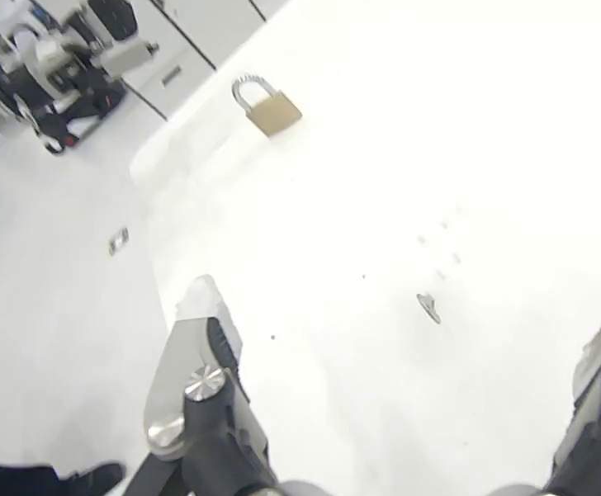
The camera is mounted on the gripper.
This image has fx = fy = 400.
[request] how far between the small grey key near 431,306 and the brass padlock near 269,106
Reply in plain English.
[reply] distance from the small grey key near 431,306 to the brass padlock near 269,106 is roughly 28.1 centimetres
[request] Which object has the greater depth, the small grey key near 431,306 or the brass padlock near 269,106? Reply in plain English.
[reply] Depth comparison of the small grey key near 431,306 and the brass padlock near 269,106: the farther is the brass padlock.
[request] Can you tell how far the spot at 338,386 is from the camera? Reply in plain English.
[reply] The range from the camera to the spot at 338,386 is 23.2 centimetres.
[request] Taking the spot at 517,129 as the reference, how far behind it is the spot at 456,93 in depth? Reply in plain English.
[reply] The front-to-back separation from the spot at 517,129 back to the spot at 456,93 is 5.1 centimetres.
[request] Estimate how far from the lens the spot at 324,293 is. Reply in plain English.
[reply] The picture puts the spot at 324,293 at a depth of 27.3 centimetres.
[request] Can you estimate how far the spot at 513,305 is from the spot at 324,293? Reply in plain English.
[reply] The distance separating the spot at 324,293 and the spot at 513,305 is roughly 12.7 centimetres.
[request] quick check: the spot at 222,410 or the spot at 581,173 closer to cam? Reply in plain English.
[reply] Between the spot at 222,410 and the spot at 581,173, the one more in the foreground is the spot at 222,410.
